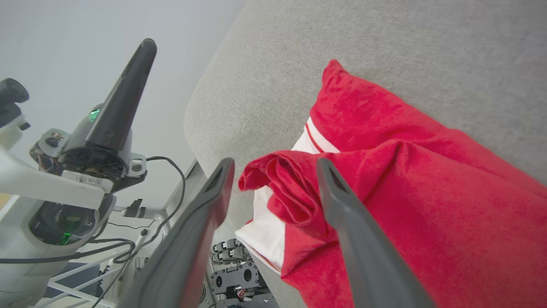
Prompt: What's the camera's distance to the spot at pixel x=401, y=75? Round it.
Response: 17 cm

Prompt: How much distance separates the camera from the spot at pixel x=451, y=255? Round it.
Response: 11 cm

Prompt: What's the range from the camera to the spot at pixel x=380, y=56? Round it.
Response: 19 cm

